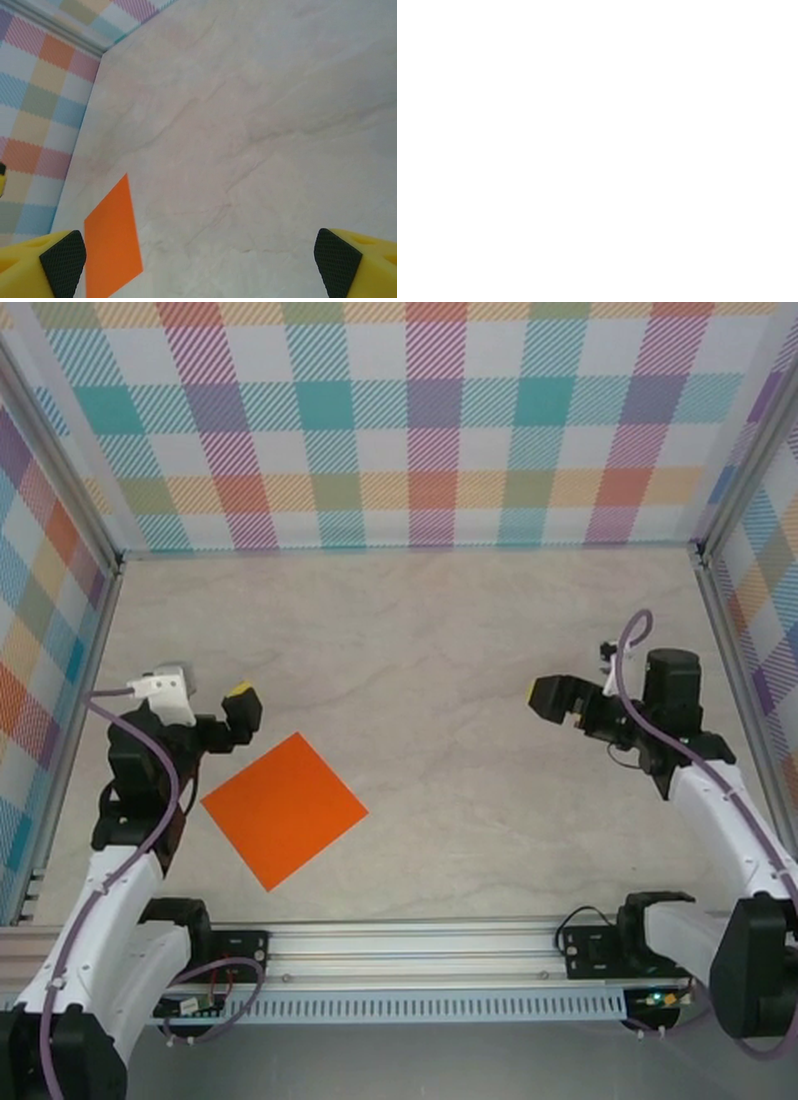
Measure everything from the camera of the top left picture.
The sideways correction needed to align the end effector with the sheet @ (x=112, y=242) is 157 millimetres left.
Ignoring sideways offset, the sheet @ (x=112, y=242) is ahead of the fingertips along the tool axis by 259 millimetres.
